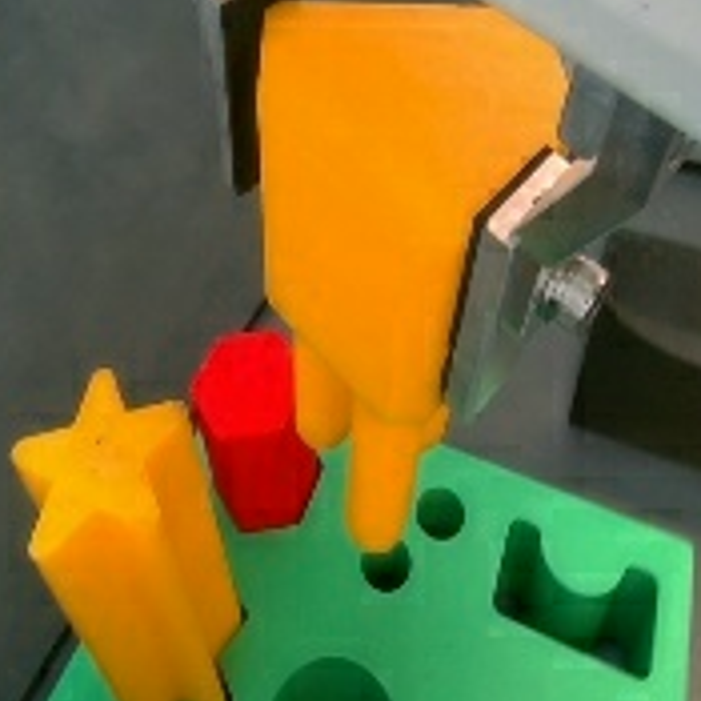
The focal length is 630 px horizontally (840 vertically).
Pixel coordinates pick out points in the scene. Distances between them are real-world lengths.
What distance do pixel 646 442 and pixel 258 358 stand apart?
228mm

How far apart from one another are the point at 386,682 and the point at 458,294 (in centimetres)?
16.0

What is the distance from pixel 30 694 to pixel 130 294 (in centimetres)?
17.2

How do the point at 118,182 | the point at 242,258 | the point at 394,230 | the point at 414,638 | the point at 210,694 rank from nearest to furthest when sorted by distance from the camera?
the point at 394,230 → the point at 210,694 → the point at 414,638 → the point at 118,182 → the point at 242,258

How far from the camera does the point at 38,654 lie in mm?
295

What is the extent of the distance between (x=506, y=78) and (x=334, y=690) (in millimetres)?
204

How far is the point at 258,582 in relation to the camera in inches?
10.64

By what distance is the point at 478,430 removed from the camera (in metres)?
0.37

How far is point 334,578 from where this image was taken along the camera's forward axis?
270 millimetres

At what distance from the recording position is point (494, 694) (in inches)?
9.46

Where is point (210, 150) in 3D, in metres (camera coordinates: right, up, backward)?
(-0.096, 0.102, -0.428)

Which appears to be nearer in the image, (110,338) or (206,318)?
(110,338)

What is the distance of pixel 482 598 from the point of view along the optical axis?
26.2cm

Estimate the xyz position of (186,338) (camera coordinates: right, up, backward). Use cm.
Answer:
(-10.3, 0.6, -38.8)

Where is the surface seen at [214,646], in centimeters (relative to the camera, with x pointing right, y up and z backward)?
(-5.5, -9.0, -24.6)

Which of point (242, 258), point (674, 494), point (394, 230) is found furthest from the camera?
point (242, 258)

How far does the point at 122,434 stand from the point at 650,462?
0.29 meters

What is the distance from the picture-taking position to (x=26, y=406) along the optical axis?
0.32 metres

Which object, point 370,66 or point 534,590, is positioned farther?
point 534,590

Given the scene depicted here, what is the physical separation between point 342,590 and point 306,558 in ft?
0.07

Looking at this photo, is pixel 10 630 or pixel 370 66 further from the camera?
pixel 10 630

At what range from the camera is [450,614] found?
0.26 metres

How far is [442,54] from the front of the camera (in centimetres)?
14.1
